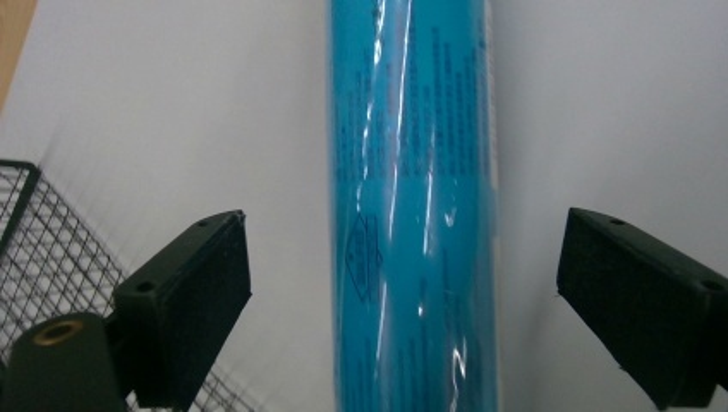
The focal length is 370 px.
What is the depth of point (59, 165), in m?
0.246
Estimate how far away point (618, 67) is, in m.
0.137
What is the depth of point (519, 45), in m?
0.149
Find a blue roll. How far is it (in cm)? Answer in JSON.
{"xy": [412, 165], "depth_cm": 10.5}
